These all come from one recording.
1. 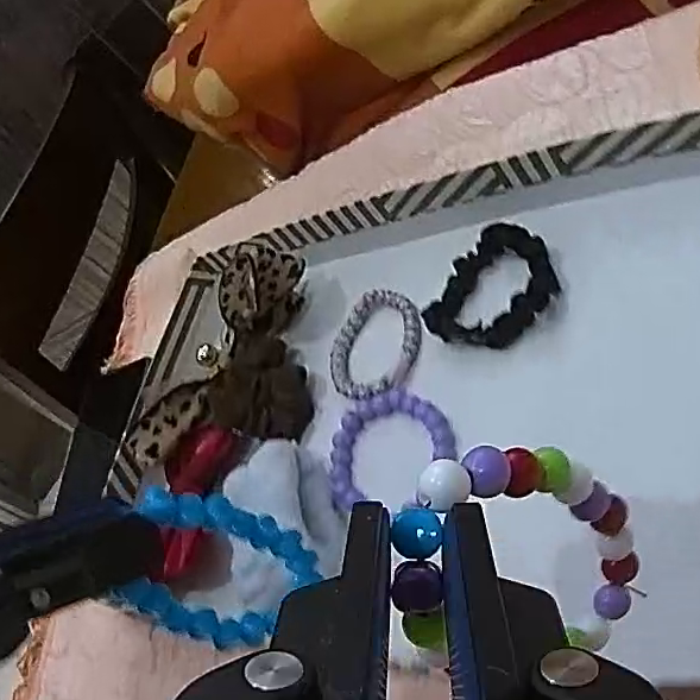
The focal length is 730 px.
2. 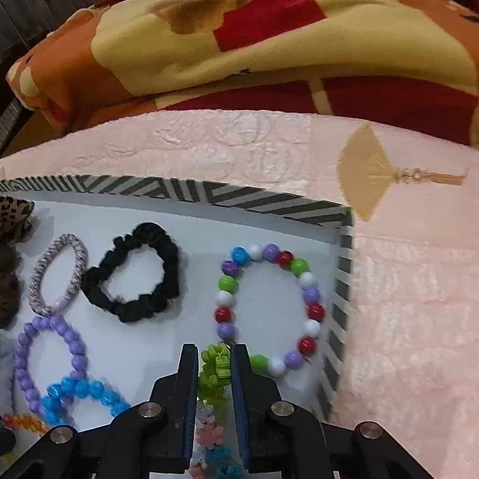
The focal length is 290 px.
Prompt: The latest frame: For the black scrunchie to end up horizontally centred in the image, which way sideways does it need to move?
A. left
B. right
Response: B

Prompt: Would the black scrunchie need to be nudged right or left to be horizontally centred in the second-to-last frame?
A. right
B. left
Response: B

